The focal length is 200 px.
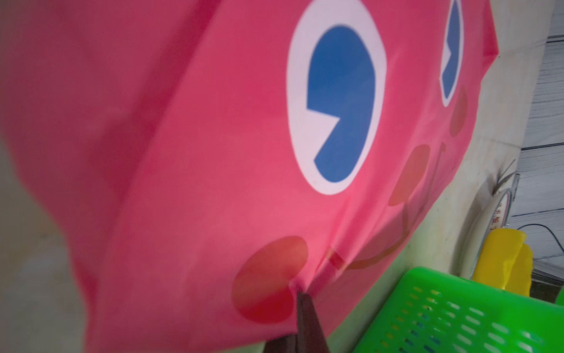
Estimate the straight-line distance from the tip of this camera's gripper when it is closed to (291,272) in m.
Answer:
0.015

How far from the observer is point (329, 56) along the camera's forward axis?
0.218ft

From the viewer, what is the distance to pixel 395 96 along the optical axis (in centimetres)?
9.6

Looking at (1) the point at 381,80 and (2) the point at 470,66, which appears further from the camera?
(2) the point at 470,66

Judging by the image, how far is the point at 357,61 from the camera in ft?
0.247

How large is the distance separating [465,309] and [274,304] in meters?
0.145

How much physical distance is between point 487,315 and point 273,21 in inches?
7.77

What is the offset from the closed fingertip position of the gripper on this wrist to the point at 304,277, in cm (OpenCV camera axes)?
(0.8, -0.9, 0.0)

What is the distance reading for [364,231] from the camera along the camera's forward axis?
0.384 feet

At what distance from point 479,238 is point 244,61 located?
15.62 inches

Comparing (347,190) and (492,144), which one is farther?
(492,144)

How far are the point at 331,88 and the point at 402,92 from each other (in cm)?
5.0

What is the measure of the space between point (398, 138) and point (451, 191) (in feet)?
0.509

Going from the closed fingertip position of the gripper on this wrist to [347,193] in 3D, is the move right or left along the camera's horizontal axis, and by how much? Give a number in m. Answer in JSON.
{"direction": "right", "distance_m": 0.029}

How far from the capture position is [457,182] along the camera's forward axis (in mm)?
214

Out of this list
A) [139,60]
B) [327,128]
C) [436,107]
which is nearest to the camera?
[139,60]

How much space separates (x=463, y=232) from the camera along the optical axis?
299 mm

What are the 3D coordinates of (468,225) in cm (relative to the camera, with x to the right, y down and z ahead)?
(28.6, 5.9, 31.1)

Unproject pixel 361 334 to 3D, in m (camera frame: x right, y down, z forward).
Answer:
(0.061, 0.115, 0.162)

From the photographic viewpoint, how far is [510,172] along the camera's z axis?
1.403 feet

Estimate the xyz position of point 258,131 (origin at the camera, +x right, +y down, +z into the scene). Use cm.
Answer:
(-0.9, -1.5, 5.8)

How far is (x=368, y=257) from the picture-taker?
128 mm

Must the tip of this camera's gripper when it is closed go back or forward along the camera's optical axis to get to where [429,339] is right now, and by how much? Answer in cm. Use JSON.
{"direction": "forward", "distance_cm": 3.9}

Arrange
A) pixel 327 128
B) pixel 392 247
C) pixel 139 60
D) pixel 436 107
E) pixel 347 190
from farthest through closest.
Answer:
pixel 392 247 > pixel 436 107 > pixel 347 190 > pixel 327 128 > pixel 139 60

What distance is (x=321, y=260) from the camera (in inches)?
3.97

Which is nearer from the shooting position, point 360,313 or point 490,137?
point 360,313

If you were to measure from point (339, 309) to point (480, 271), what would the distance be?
0.357m
